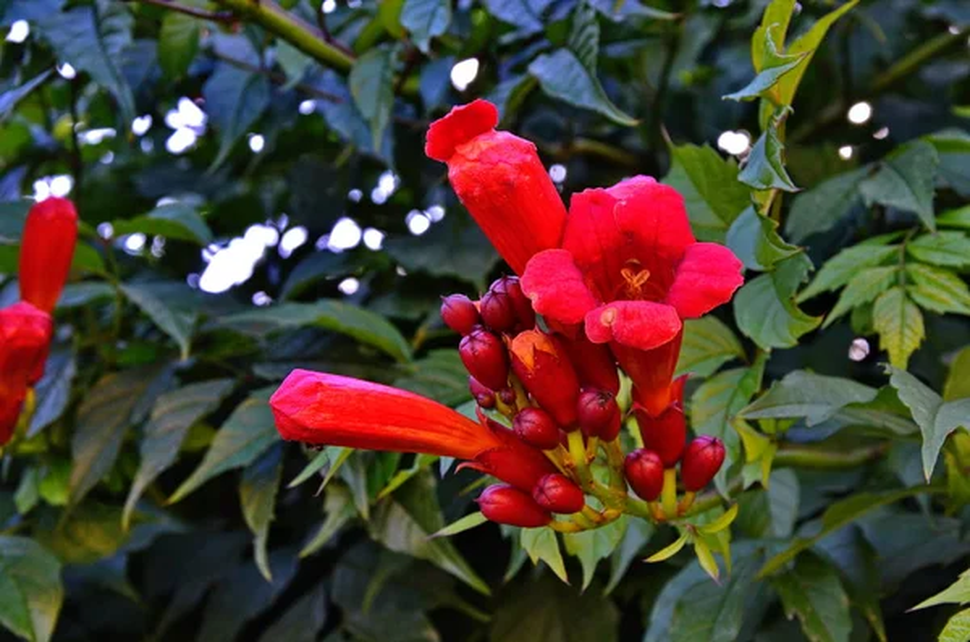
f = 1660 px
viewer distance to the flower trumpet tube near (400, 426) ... 39 centimetres
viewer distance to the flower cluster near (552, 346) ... 39 centimetres
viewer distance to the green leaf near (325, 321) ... 50 centimetres
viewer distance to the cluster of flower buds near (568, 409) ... 39 centimetres
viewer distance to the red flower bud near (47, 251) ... 54 centimetres
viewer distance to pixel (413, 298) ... 58 centimetres
